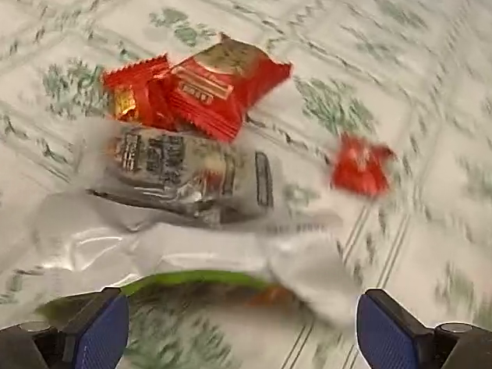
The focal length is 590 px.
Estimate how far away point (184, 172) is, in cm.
21.4
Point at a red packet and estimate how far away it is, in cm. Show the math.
Position in the image: (214, 87)
Endpoints: (193, 55), (251, 106)
Size in pixels = √((251 - 193)² + (106 - 55)²) = 77 px
True size ≈ 3.5 cm
Depth = focal length · true size / size in pixels = 590 · 3.5 / 77 = 26.8 cm
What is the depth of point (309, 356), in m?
0.19
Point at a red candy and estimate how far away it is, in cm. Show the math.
Position in the image: (358, 168)
Endpoints: (336, 159), (384, 172)
Size in pixels = √((384 - 336)² + (172 - 159)²) = 50 px
True size ≈ 2.3 cm
Depth = focal length · true size / size in pixels = 590 · 2.3 / 50 = 27.1 cm
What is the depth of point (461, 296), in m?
0.23
